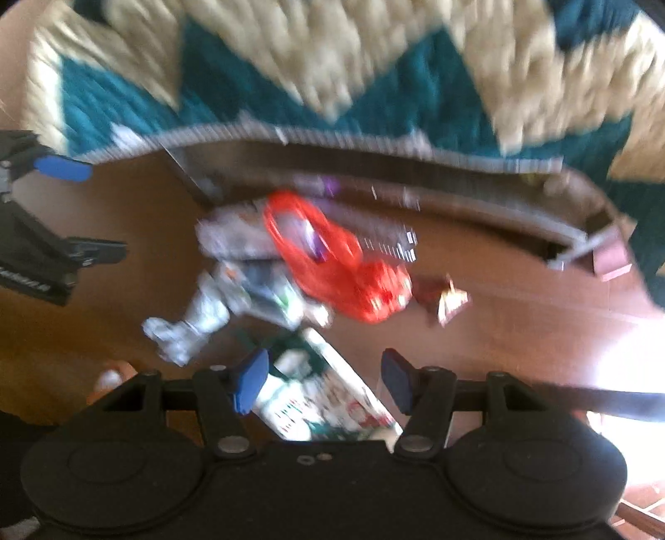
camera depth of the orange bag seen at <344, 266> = 368 mm
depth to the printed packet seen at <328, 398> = 371 mm
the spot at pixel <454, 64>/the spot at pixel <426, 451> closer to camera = The spot at pixel <426, 451>
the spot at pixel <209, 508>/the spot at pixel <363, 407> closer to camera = The spot at pixel <209, 508>
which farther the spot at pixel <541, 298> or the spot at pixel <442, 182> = The spot at pixel <541, 298>
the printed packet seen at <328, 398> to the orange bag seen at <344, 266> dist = 166 mm
